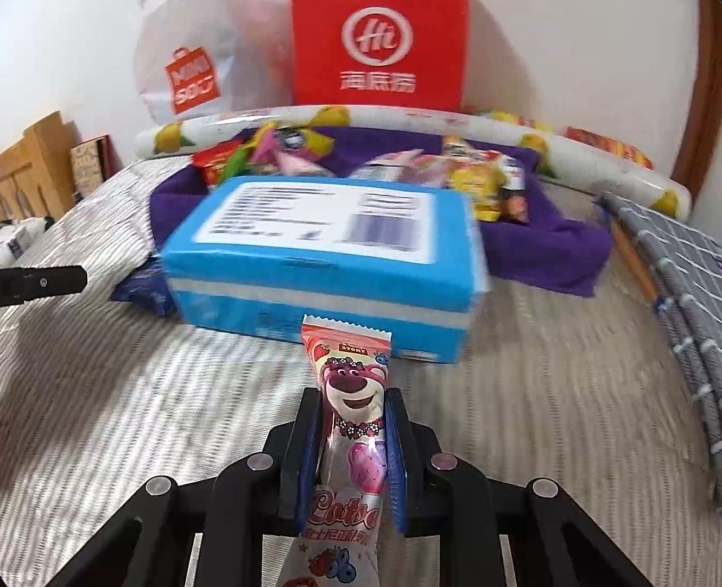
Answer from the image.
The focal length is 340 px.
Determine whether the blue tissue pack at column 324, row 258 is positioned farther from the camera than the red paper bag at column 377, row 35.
No
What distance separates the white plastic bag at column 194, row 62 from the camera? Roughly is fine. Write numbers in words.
Three hundred forty-seven millimetres
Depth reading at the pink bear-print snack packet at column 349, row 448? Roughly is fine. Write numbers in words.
Ninety-four millimetres
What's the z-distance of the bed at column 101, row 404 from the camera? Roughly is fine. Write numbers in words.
One hundred thirty-eight millimetres
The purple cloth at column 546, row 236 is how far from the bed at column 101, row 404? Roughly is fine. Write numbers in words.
Two hundred ninety-four millimetres
